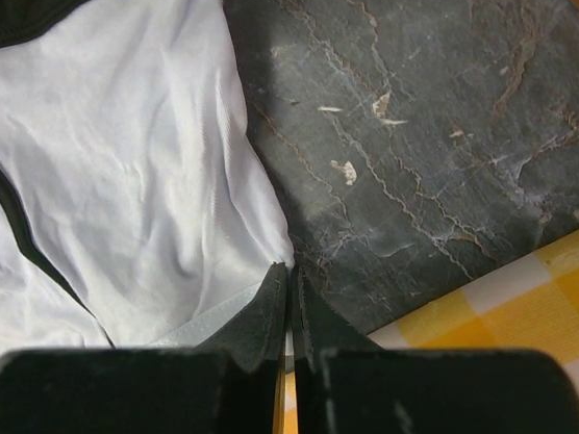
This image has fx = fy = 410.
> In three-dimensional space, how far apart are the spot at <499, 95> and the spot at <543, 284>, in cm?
Approximately 6.2 centimetres.
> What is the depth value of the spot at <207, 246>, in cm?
Approximately 15.1 centimetres.
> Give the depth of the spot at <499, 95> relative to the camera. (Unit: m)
Approximately 0.126 metres.
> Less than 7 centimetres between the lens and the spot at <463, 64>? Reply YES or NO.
NO.
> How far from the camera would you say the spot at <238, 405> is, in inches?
Approximately 1.6 inches.
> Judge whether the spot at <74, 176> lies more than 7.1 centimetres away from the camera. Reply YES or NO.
YES.
